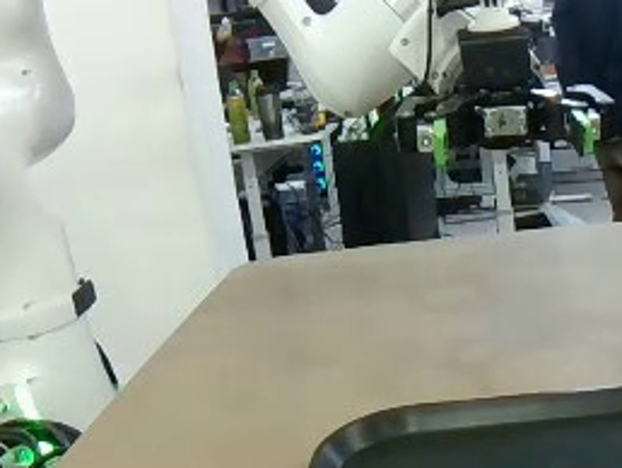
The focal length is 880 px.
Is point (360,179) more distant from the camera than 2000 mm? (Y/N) Y
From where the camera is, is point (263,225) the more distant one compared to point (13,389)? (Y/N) Y
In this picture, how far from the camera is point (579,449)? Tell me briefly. About 448 mm.
